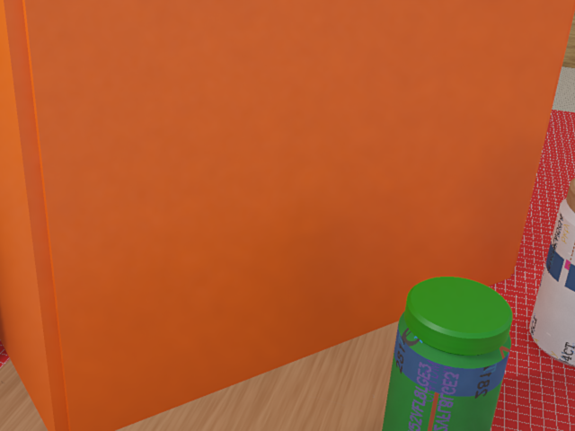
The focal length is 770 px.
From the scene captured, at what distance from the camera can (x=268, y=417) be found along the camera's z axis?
49.4 cm

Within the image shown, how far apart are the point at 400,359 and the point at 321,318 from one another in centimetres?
11.3

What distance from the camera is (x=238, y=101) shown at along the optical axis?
0.422 meters

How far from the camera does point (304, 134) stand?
1.506ft

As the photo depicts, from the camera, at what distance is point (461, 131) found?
53.9 cm

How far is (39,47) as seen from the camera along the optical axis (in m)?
0.349

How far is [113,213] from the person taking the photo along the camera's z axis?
1.340 ft

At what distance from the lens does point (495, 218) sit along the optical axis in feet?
1.995

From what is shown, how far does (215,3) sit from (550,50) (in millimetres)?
282

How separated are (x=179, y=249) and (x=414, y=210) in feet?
0.612

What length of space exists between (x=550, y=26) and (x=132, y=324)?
35.3cm

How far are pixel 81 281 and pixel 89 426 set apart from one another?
0.341 feet

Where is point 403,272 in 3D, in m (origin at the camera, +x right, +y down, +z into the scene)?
(0.087, 0.042, 0.572)

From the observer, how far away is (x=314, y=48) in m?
0.436

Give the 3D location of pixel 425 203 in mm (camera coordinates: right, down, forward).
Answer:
(99, -9, 551)

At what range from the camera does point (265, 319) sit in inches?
20.06

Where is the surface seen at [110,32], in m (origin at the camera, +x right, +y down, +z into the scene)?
(-0.084, -0.087, 0.364)
